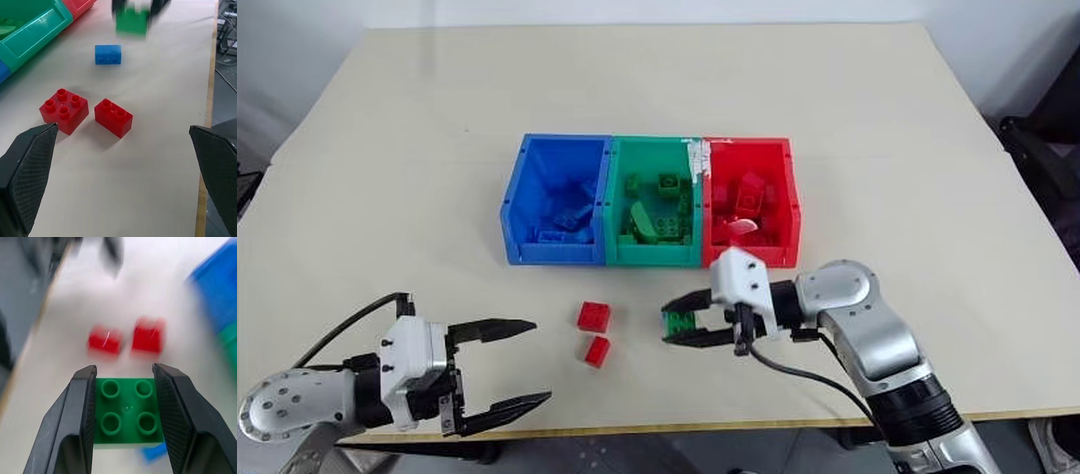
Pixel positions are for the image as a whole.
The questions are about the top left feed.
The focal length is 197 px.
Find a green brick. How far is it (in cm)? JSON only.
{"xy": [132, 19], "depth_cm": 21.3}
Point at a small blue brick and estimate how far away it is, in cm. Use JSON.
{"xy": [107, 54], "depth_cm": 24.0}
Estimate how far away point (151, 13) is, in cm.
20.3
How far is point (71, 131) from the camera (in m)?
0.19
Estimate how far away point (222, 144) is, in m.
0.08
